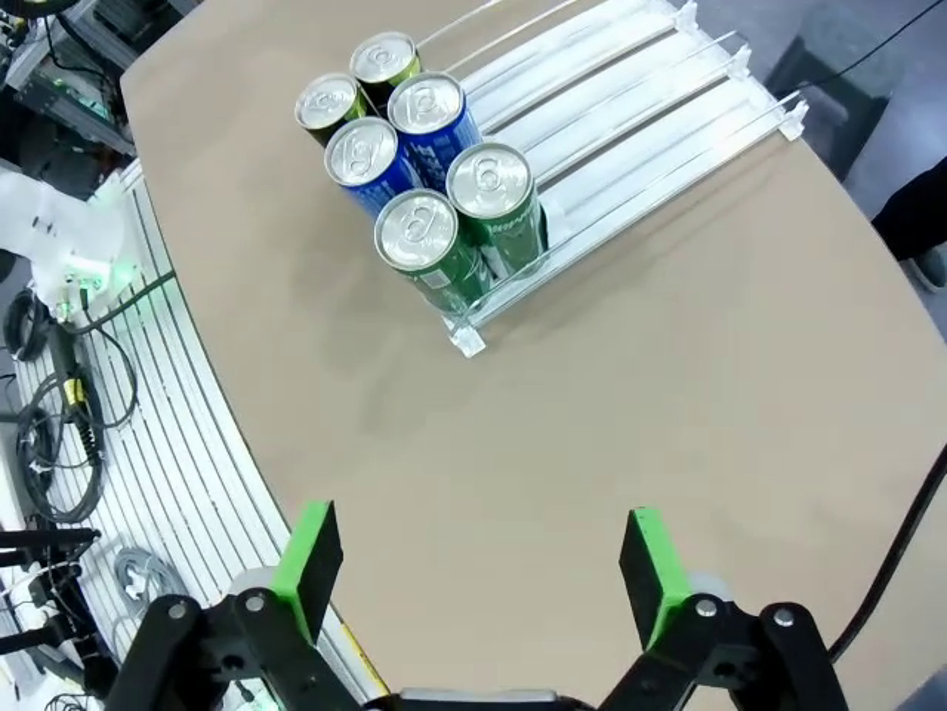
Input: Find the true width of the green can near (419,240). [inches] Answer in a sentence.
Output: The estimated width of the green can near (419,240) is 1.8 inches.
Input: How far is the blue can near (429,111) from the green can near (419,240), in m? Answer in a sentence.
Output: The estimated distance from the green can near (419,240) to the blue can near (429,111) is 0.091 meters.
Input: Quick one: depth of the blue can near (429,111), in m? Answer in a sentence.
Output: The estimated depth of the blue can near (429,111) from the camera is 0.319 meters.
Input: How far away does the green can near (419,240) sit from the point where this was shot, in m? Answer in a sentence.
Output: The estimated depth of the green can near (419,240) from the camera is 0.309 meters.
